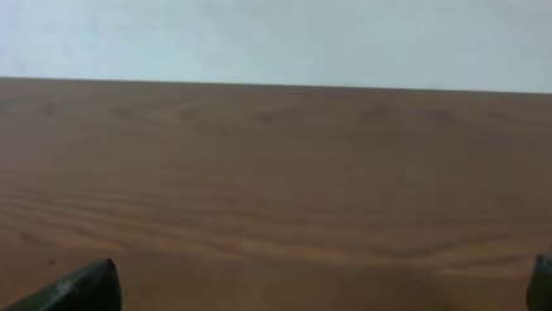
1. Is the spot at pixel (167,21) farther from the camera than the spot at pixel (101,200)? Write 1 for yes and 0 for no.
1
2. Tell me the distance from the viewpoint to the spot at pixel (357,119). [cm]
51.6 cm
3. Check whether the distance from the camera to the spot at pixel (3,234) exceeds 60 cm. Write 1 for yes and 0 for no.
0
4. For this image, determine the depth of the spot at pixel (118,237). [cm]
36.9 cm
5. Is it the case that the spot at pixel (112,193) lies farther from the camera than the spot at pixel (83,259)? Write 1 for yes and 0 for no.
1
